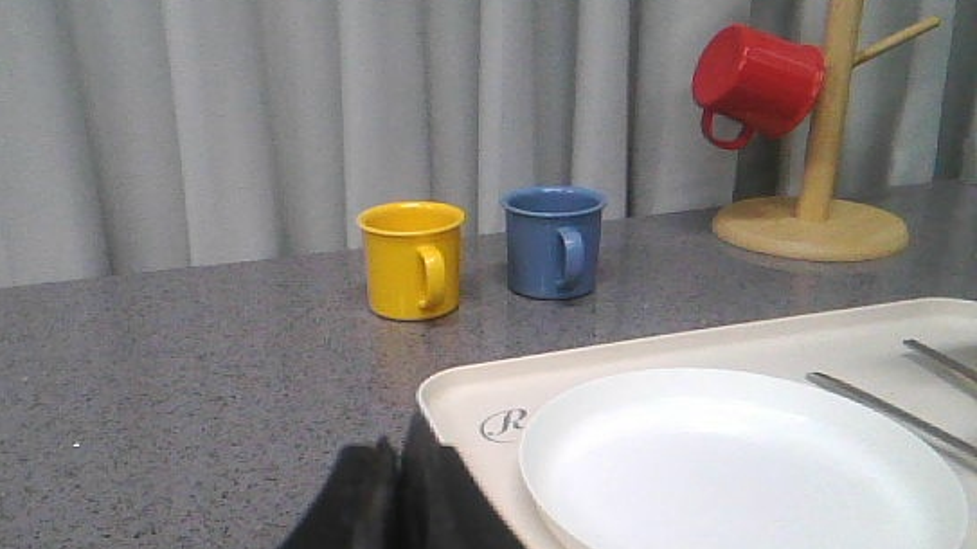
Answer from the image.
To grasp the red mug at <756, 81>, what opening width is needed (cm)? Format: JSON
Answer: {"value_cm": 9.8}
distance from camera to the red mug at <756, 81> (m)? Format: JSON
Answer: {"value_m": 0.681}
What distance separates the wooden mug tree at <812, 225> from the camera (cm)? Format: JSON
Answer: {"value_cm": 75.8}
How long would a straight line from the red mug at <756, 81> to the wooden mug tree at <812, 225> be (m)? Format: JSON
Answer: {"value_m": 0.150}
